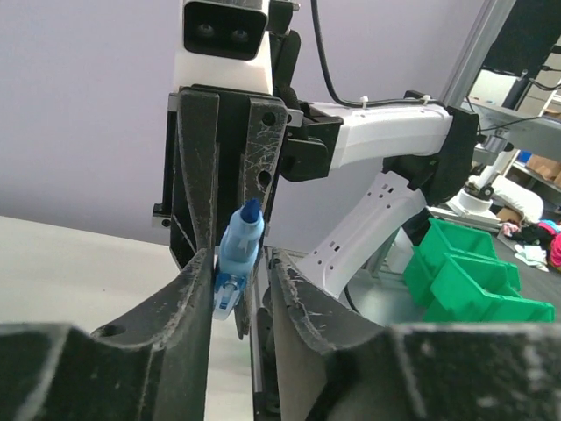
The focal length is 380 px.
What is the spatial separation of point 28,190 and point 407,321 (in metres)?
0.81

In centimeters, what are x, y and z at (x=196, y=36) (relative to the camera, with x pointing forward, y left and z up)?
(19.3, 4.4, 9.1)

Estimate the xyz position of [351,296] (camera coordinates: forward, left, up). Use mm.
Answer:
(786, -144, -177)

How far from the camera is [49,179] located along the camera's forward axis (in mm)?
720

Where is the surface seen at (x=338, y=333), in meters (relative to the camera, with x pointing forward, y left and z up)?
(0.071, -0.011, -0.023)

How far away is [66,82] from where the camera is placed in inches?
25.45

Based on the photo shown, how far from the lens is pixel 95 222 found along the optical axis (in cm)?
77.5

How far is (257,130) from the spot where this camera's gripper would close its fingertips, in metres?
0.09

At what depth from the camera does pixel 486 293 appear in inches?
24.96

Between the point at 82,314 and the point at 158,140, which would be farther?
the point at 158,140

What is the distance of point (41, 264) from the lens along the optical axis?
608 mm

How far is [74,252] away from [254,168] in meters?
0.59

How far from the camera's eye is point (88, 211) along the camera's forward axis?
0.76 meters

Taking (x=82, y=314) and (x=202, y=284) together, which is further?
(x=82, y=314)

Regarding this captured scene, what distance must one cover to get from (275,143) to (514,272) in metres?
0.73

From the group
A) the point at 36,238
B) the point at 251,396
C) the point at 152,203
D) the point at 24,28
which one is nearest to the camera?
the point at 251,396

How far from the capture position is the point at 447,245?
2.467ft

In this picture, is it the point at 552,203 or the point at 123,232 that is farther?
the point at 552,203

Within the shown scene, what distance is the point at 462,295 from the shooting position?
0.67m

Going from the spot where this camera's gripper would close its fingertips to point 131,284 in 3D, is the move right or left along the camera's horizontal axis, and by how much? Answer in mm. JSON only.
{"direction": "left", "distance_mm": 245}

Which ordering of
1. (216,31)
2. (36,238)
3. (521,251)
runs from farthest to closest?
(521,251) > (36,238) > (216,31)

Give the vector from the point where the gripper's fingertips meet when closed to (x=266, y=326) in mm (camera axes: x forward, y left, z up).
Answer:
(458, 9, -169)

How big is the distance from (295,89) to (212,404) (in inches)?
21.10

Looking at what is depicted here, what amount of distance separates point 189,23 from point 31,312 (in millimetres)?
524

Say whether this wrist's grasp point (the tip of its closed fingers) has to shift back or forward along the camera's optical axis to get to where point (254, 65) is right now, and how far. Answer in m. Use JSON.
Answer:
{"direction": "forward", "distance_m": 0.066}

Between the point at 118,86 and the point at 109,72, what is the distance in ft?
0.09

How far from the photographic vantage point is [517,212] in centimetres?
349.4
